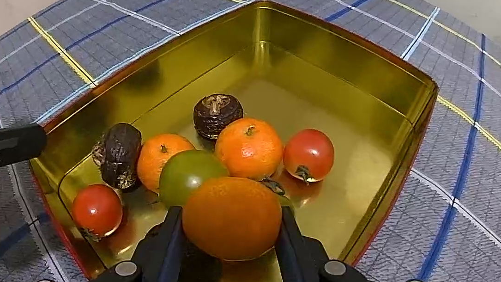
What's the small orange fruit at column 231, row 217's width?
=> 1.4 in
Looking at this photo, what's the depth of the small orange fruit at column 231, row 217?
=> 3.8 in
